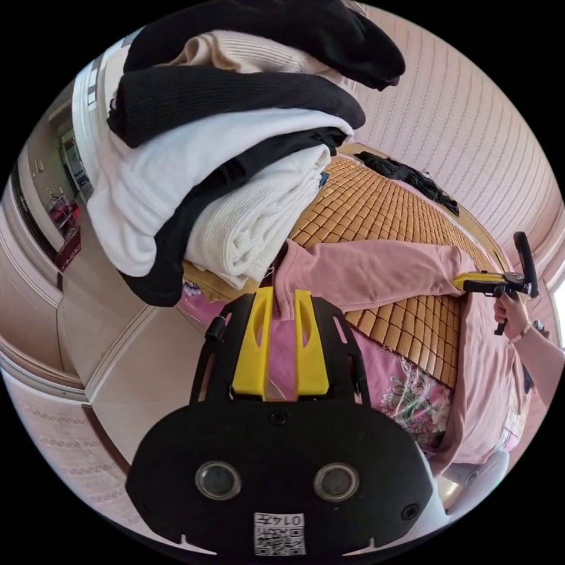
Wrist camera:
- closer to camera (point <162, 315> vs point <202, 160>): point <202, 160>
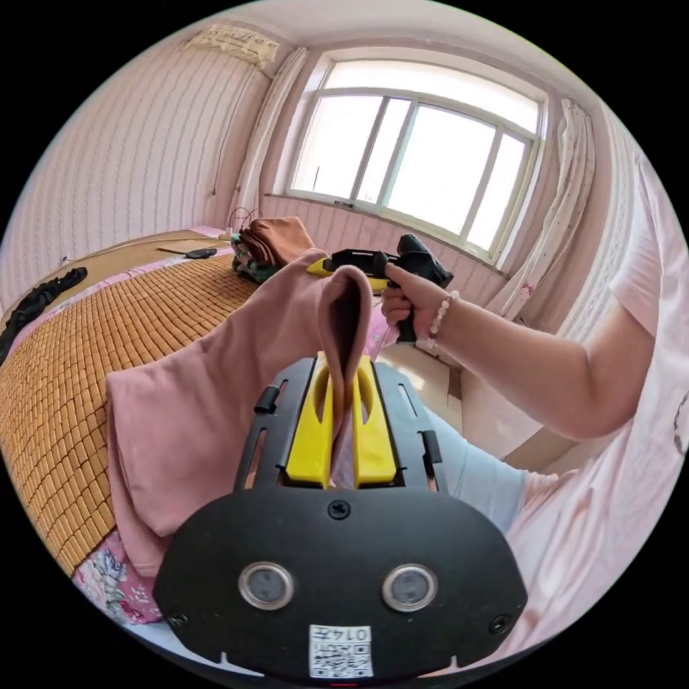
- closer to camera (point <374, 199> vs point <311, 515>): point <311, 515>
